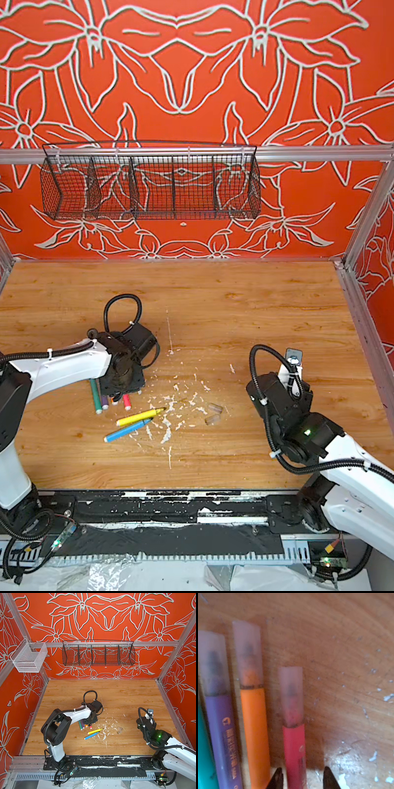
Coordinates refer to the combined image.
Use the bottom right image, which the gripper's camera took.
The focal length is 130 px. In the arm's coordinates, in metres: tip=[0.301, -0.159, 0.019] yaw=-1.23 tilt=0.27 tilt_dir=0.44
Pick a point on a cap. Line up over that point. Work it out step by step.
Cap: at (291, 697)
Spot straight below the gripper: (299, 775)
Offset right in the picture ≈ -0.005 m
Offset up in the picture ≈ 0.056 m
Picture right, in the arm's axes = (cos(yaw), sin(yaw)) = (cos(-1.23), sin(-1.23)) = (0.334, -0.942)
Picture up, in the arm's axes = (-sin(yaw), cos(yaw)) = (0.942, 0.334)
Move = offset right × picture right + offset up × picture up = -0.005 × (0.334, -0.942) + 0.056 × (0.942, 0.334) = (0.051, 0.023) m
Target = tip + move = (0.301, -0.159) + (0.051, 0.023) = (0.352, -0.136) m
Distance to move = √(0.051² + 0.023²) = 0.056 m
Lined up before the move (within 0.02 m)? 0.056 ≥ 0.02, so no
